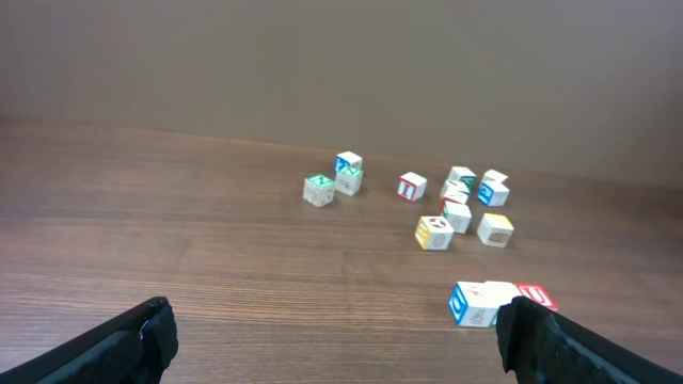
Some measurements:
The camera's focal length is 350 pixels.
Prompt: Euclidean distance, fingertips → the green-faced cube @ column 318, row 186 (m)? A rough figure will do. Just the number.
Response: 0.36

